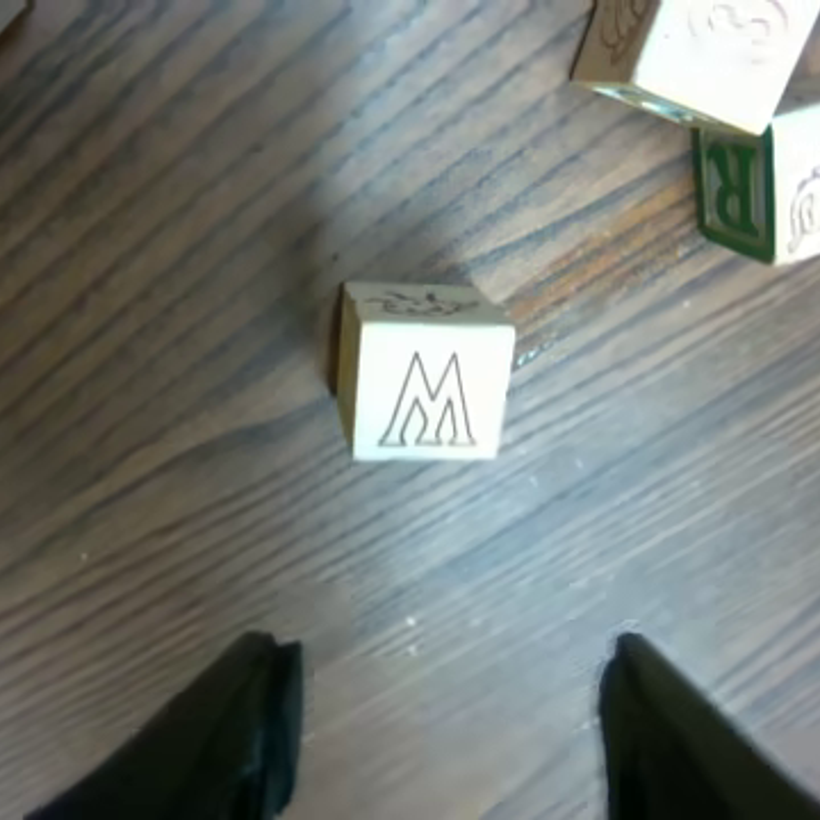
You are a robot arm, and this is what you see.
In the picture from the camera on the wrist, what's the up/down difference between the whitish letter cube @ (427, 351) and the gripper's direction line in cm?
up: 2.0
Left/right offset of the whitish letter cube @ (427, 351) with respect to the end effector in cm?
right: 0.1
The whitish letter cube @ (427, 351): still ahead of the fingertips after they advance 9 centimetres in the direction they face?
no
